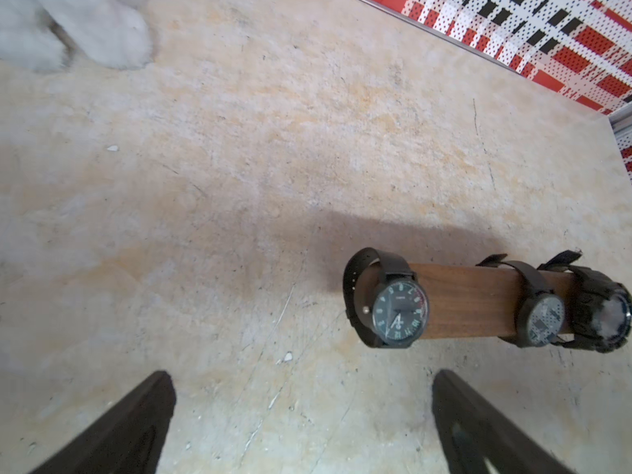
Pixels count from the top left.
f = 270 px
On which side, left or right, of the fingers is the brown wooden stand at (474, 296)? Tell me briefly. Right, as far as I can tell.
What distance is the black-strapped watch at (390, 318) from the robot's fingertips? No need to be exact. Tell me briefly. approx 94 mm
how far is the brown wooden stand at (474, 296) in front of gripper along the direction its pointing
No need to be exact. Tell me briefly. About 94 mm, forward only.
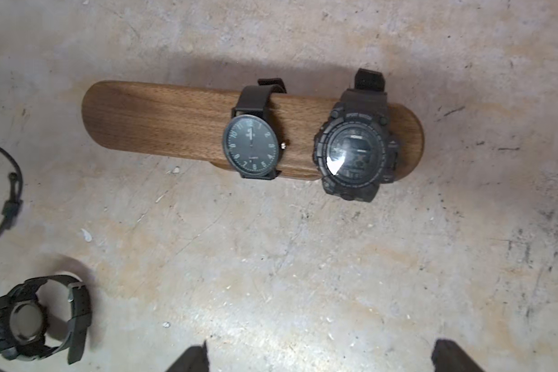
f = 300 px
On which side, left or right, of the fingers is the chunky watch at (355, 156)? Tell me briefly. Right, as far as I can tell.
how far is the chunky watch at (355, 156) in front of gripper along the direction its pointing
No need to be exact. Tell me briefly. About 113 mm, forward only.
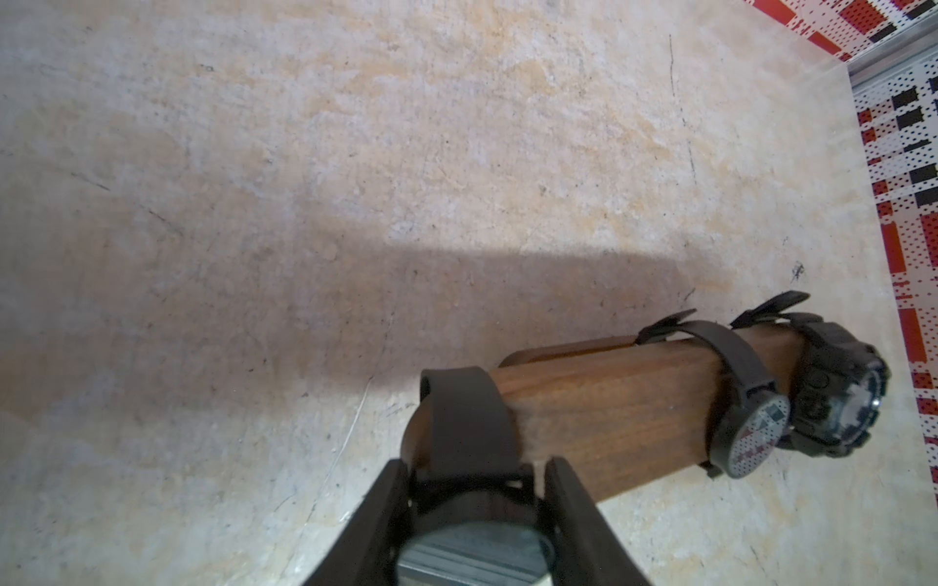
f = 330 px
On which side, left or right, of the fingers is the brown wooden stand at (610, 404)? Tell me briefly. Right, as far as I can tell.
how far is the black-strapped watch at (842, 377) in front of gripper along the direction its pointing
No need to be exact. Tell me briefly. About 58 mm, forward only.
